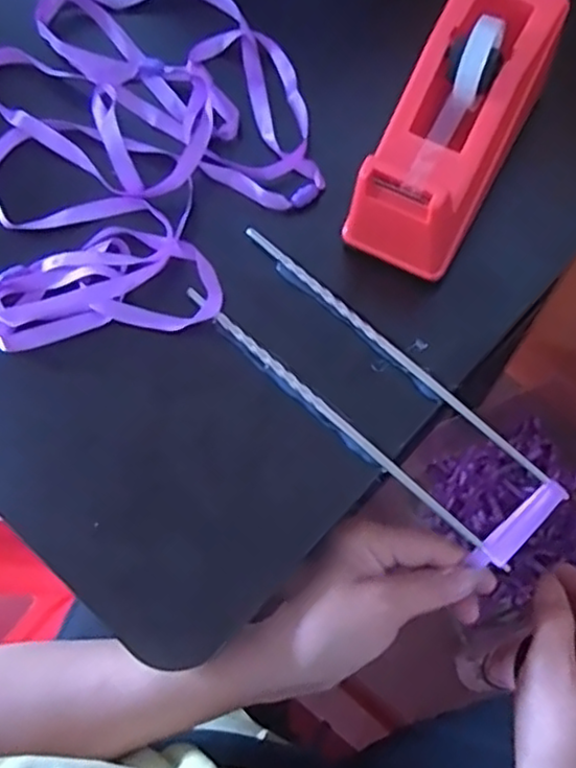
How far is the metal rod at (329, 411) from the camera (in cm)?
37.0
